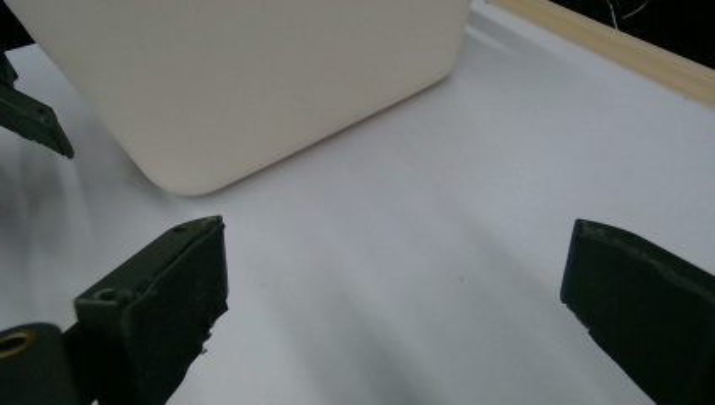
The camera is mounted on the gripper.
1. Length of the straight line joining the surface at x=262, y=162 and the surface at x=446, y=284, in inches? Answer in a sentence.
The segment joining the surface at x=262, y=162 and the surface at x=446, y=284 has a length of 5.2 in.
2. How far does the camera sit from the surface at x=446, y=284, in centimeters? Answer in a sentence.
From the lens, the surface at x=446, y=284 is about 19.4 cm away.
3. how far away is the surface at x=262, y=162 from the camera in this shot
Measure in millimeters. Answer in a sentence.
The surface at x=262, y=162 has a depth from the camera of 232 mm.
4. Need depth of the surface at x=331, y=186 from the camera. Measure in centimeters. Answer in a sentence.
In camera coordinates, the surface at x=331, y=186 has a depth of 23.7 cm.
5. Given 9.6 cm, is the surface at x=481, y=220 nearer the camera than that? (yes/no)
no
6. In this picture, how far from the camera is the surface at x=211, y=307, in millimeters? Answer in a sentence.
From where the picture was taken, the surface at x=211, y=307 is about 73 mm away.
